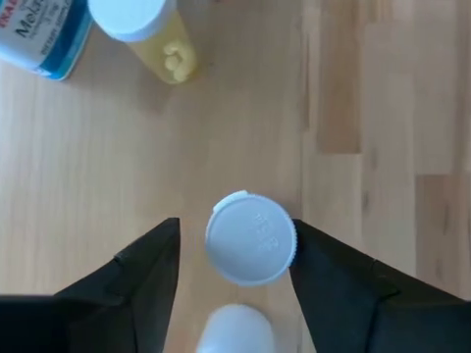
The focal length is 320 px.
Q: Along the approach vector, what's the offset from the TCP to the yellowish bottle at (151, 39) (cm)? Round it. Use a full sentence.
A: The along-axis distance from the fingertips to the yellowish bottle at (151, 39) works out to 8 cm.
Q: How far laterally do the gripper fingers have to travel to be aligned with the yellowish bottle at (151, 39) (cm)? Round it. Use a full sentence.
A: Lining my fingers up with the yellowish bottle at (151, 39) takes a sideways move of 4 cm left.
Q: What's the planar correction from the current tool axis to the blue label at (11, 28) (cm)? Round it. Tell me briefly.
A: It's 9 cm left and 7 cm up.
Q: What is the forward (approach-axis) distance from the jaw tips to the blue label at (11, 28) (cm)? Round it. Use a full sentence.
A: The fingertips would draw level with the blue label at (11, 28) after a forward move of 5 cm.
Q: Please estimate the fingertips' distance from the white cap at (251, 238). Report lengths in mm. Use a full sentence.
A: The white cap at (251, 238) lies roughly 24 mm from the fingertips.
